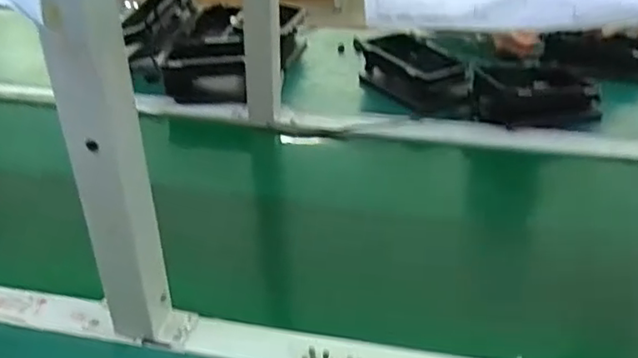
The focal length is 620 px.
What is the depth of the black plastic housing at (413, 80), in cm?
99.4
